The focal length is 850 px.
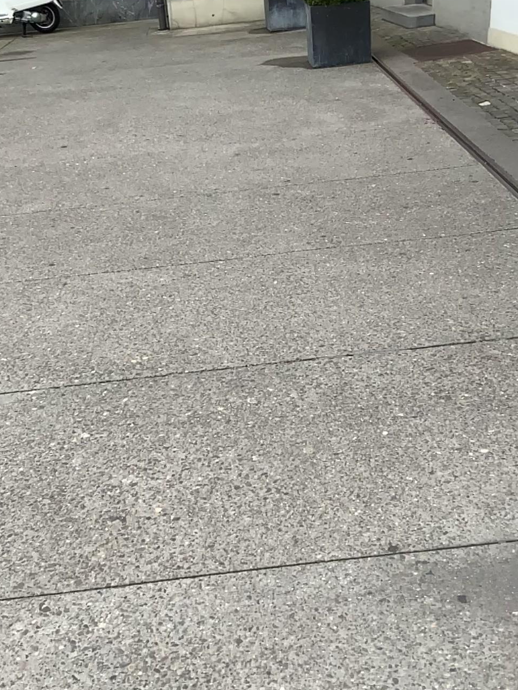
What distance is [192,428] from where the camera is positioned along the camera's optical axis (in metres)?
2.90

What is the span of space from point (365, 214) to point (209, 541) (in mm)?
2607

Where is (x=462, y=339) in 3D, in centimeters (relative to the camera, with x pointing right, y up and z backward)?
(78, 2, -328)

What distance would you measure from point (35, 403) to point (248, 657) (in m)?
1.47

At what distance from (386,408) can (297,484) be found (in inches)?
19.6

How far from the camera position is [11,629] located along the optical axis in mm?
2152

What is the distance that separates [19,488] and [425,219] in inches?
104

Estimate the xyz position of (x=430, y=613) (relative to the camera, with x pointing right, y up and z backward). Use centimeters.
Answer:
(41, -65, -207)

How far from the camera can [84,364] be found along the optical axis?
11.1 ft

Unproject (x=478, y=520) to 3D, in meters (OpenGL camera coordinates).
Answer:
(0.60, -0.48, -2.36)

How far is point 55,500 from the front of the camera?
2.61 meters

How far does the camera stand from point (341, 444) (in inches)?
108

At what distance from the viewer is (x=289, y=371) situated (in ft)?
10.4

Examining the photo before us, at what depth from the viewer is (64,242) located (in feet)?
15.2

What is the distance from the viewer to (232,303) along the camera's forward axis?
3.76 m

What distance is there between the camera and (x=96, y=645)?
208 centimetres
